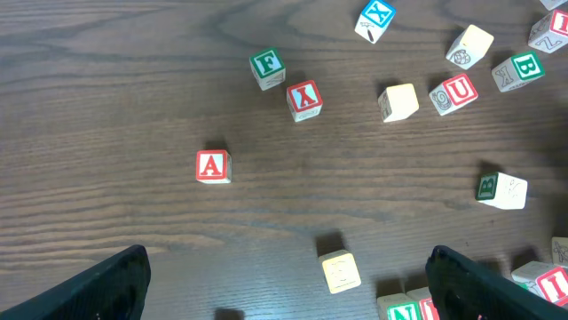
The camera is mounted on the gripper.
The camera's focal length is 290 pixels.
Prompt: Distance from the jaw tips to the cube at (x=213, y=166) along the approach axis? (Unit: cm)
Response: 18.4 cm

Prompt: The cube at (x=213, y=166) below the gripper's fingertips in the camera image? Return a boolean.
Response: False

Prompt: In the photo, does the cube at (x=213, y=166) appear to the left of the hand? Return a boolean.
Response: True

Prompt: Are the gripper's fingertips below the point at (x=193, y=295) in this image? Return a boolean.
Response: False

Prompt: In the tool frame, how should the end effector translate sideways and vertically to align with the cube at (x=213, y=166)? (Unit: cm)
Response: 7.2 cm to the left and 6.0 cm down

